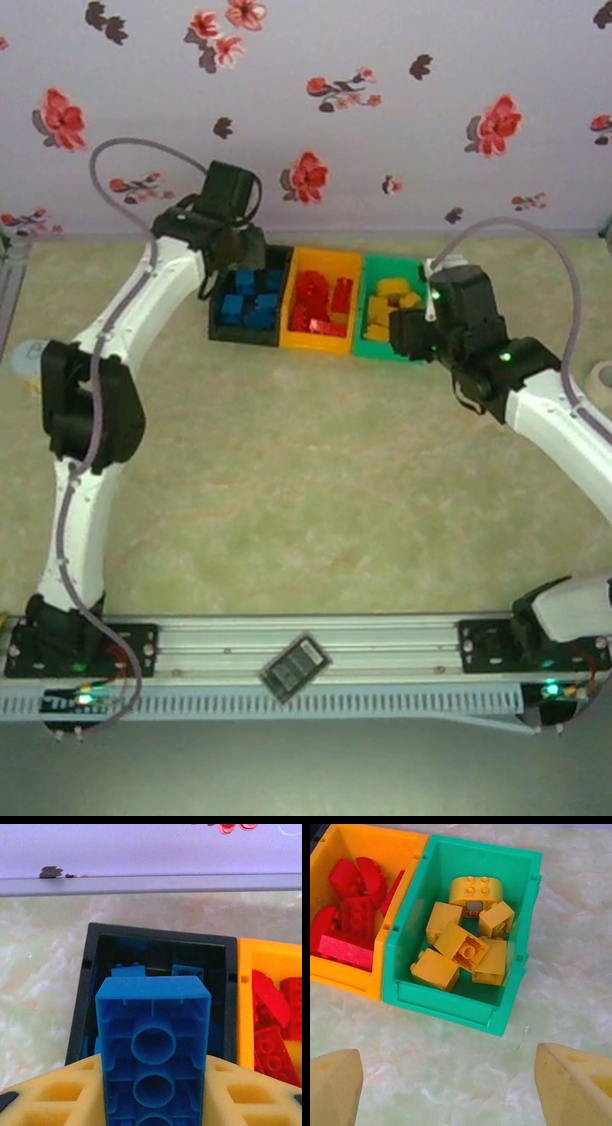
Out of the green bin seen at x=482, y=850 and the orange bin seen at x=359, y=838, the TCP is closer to the green bin.
